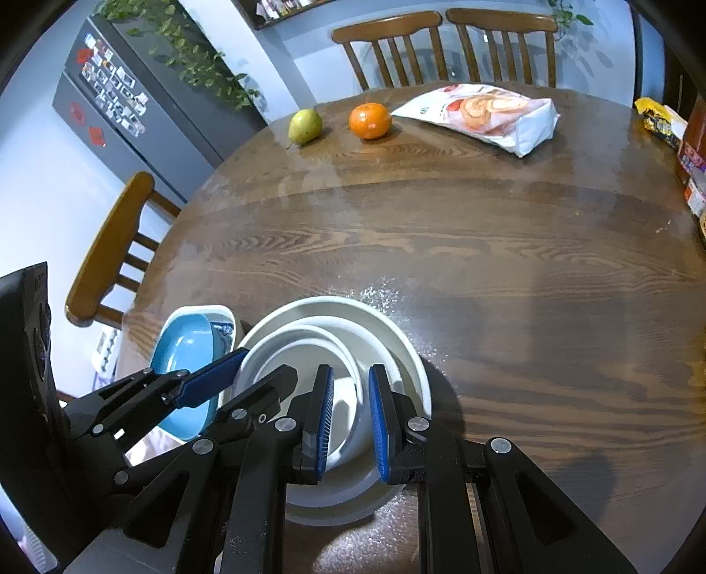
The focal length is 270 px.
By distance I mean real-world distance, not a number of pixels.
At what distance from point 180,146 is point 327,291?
3.928 ft

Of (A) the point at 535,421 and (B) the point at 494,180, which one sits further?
(B) the point at 494,180

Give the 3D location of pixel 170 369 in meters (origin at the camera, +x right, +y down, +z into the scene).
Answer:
(-0.211, 0.078, 0.264)

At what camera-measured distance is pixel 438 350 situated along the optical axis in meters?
0.19

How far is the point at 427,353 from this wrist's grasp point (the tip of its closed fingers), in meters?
0.08

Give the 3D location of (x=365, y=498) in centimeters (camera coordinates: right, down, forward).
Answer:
(0.7, 9.5, 10.8)

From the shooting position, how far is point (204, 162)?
98.7 cm

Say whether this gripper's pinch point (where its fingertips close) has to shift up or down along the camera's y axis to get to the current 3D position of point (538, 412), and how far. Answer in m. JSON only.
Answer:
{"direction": "down", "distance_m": 0.037}

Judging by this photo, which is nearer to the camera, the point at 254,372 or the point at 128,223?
the point at 254,372

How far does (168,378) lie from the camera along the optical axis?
0.12 meters

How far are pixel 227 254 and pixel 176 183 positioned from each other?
4.113 ft

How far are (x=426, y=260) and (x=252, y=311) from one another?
179 mm

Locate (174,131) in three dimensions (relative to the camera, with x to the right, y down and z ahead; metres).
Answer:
(-0.750, -0.731, 0.812)

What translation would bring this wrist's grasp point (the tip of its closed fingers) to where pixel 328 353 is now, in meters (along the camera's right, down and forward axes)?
(-0.014, -0.007, 0.026)

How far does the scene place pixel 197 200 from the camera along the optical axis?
484 mm

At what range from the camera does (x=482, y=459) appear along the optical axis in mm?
66

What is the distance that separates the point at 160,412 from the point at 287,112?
1.45 m

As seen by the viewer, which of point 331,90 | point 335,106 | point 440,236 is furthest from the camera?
point 331,90

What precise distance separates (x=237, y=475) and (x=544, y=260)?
0.799 feet

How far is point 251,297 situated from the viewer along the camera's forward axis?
0.28 m

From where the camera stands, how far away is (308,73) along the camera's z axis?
101.5 cm

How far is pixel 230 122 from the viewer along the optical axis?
3.355 ft

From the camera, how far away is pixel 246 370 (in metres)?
0.15

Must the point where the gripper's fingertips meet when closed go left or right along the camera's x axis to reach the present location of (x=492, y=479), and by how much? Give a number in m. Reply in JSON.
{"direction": "right", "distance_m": 0.038}

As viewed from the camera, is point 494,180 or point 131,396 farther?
point 494,180

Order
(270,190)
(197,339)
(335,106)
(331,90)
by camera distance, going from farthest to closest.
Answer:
(331,90)
(335,106)
(270,190)
(197,339)

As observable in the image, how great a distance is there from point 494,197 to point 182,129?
1211mm
